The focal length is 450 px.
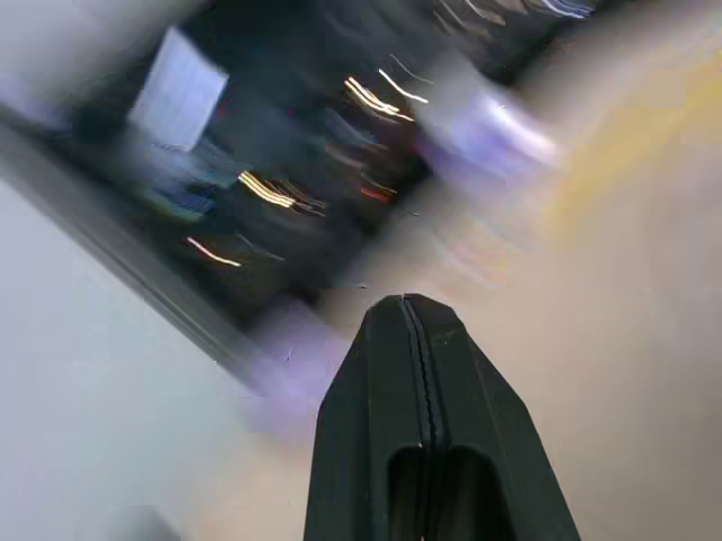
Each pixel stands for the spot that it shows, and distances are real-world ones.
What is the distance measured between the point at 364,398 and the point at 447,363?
1.5cm

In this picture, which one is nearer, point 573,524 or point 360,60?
point 573,524

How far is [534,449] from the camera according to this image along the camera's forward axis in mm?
62

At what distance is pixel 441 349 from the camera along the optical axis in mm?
74

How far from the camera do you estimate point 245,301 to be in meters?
0.825

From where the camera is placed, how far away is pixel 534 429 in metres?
0.064

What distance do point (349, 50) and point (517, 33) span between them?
1.023 ft

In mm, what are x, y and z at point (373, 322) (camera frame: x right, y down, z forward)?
(3, 9, 82)

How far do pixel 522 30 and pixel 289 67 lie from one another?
1.432ft

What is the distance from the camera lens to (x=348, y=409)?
0.220 ft

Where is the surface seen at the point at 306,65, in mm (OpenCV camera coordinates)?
(-96, -385, 822)

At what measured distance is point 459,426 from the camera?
0.061 meters

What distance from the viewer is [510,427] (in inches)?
2.50

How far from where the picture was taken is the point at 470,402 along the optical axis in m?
0.065

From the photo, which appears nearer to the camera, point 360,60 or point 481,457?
point 481,457

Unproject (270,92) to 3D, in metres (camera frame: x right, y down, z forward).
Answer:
(-0.163, -0.335, 0.825)

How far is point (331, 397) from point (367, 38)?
0.873m

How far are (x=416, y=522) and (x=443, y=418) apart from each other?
0.017 m

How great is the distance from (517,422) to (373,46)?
2.871 ft

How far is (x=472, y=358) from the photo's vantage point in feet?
0.238

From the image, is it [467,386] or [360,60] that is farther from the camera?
[360,60]
